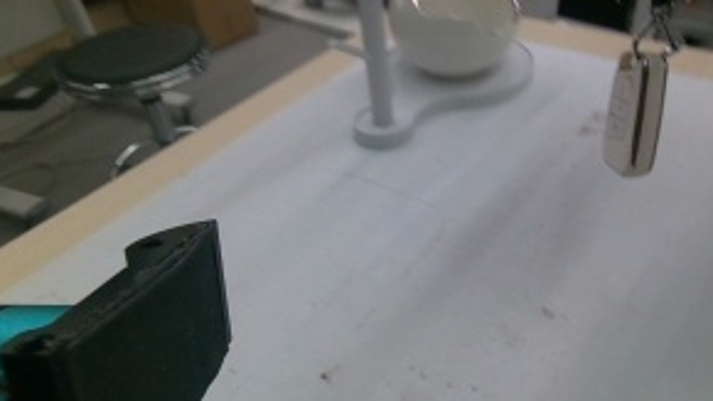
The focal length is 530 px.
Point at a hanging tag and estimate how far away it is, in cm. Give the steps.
Location: (635, 111)
Endpoints: (625, 176), (643, 52)
Span in the image = √((643 − 625)² + (176 − 52)²) = 125 px
Physical span ≈ 6.3 cm
Distance from the camera = focal length × physical span ÷ span in the image = 530 × 6.3 ÷ 125 = 26.7 cm
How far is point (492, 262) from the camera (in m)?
0.380
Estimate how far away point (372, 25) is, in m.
0.437
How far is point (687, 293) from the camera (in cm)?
35.3
